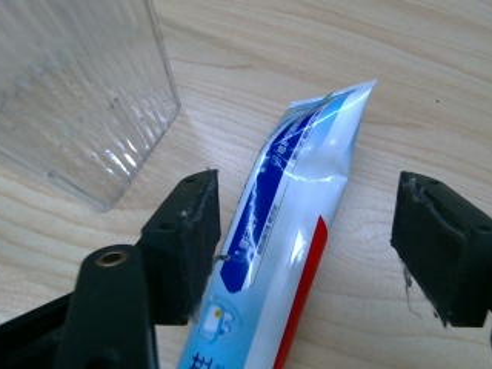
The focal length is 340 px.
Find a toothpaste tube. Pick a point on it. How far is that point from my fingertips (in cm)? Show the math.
Where the fingertips would meet: pixel (305, 203), depth ≈ 11.2 cm
Toothpaste tube: pixel (242, 332), depth ≈ 12.4 cm
Ahead = object depth − fingertip depth = 12.4 − 11.2 = 1.2 cm
Right of the fingertips ≈ -2.3 cm
Down from the fingertips ≈ 4.9 cm
Total distance = √(ahead² + right² + down²) = √(1.2² + (-2.3)² + 4.9²) = 5.5 cm
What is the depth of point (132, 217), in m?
0.175
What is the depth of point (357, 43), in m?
0.226
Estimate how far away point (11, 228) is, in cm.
17.1
